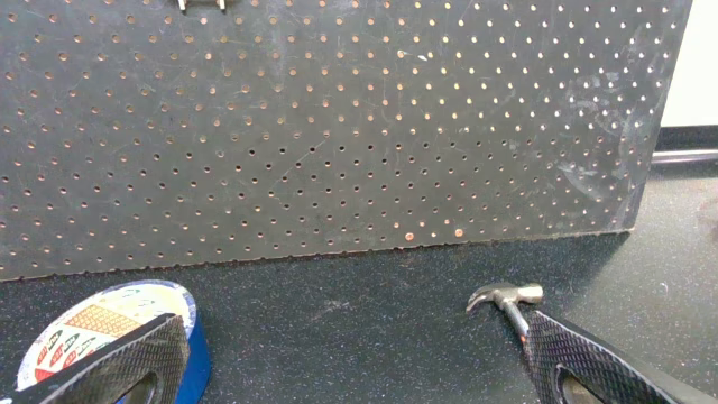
Q: Give the depth of the tabletop located at x=338, y=296 relative to the camera.
A: Approximately 31.2 cm.
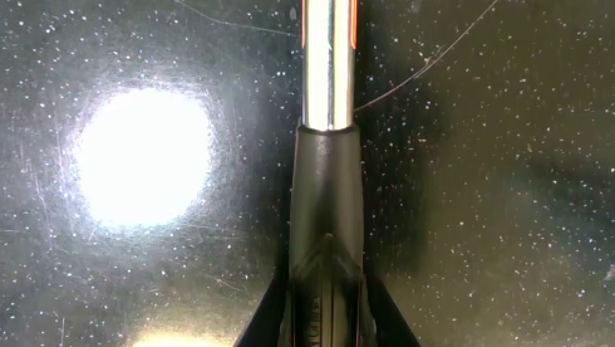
Q: Give the depth of the hammer located at x=329, y=42 relative to the camera.
A: Approximately 7.9 cm.
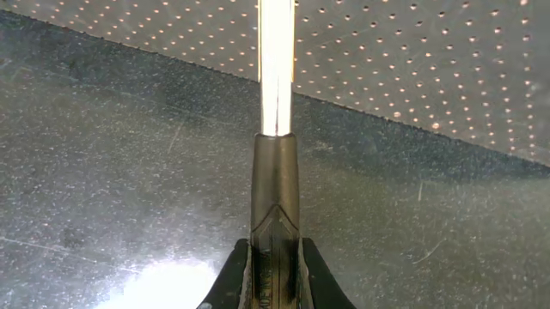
Q: Give the depth of the hammer located at x=277, y=147 relative to the camera.
A: Approximately 8.4 cm.
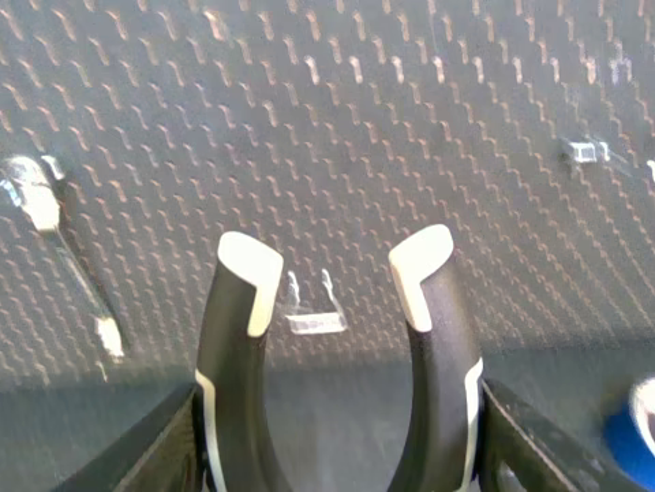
Q: Give the depth of the wrench located at x=62, y=253 relative to the camera.
A: Approximately 32.5 cm.
